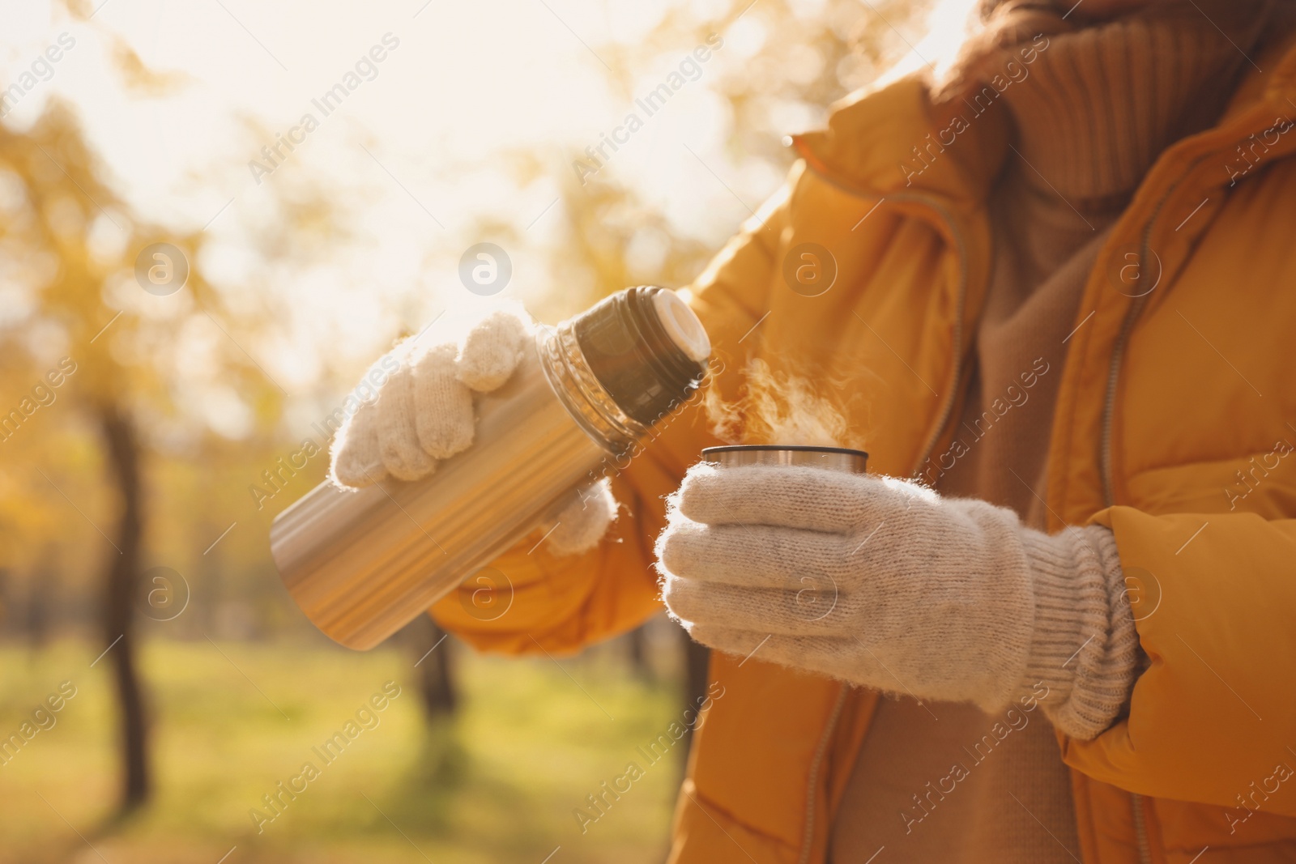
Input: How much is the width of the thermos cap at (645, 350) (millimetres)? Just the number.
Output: 56
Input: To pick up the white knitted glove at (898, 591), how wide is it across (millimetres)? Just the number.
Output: 81
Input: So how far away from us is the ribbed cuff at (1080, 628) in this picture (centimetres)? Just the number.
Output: 43.3
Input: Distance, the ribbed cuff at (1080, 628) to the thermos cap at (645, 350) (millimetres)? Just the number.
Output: 211
